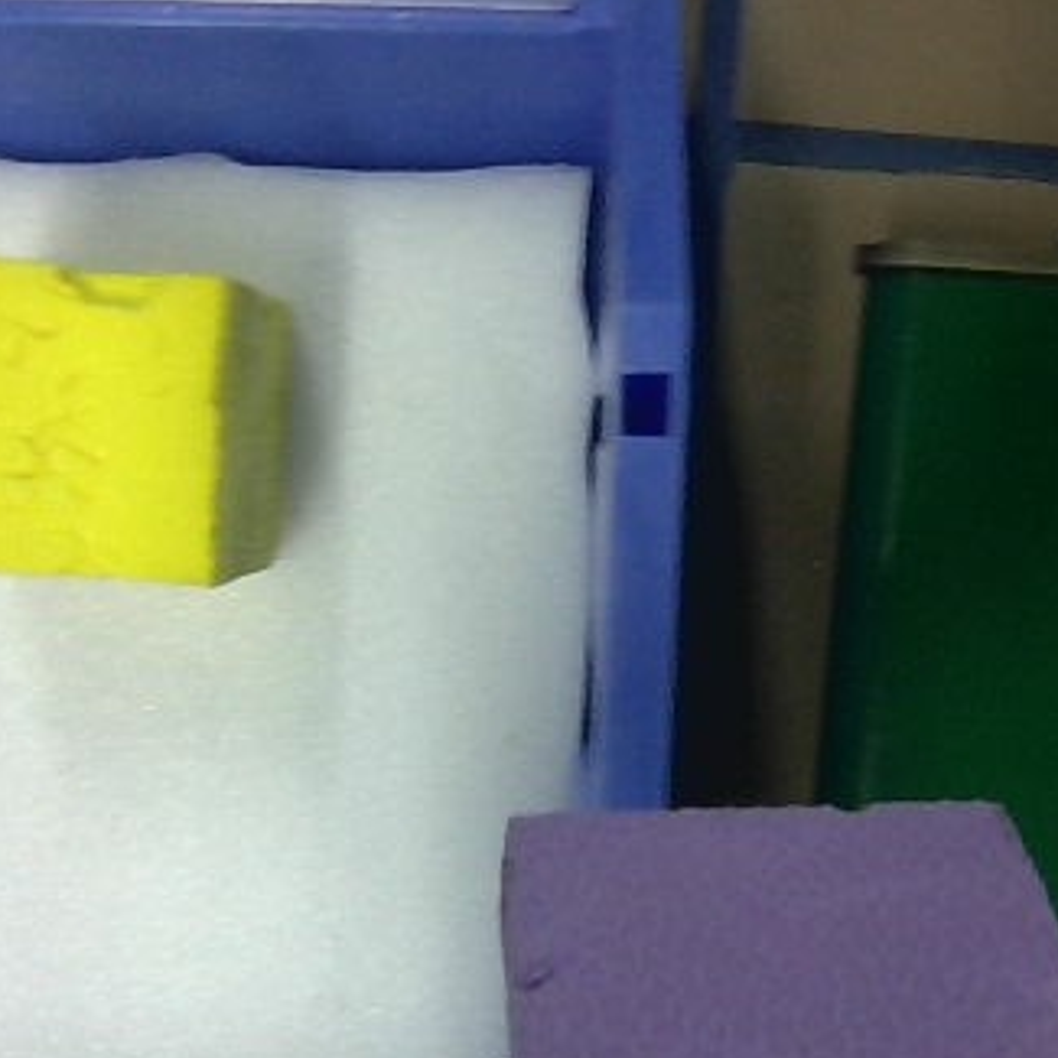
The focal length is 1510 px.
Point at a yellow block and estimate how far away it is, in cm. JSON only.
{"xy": [96, 415], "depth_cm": 30.1}
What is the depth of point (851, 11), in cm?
36.8
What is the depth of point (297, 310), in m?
0.340
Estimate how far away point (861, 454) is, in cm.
32.1
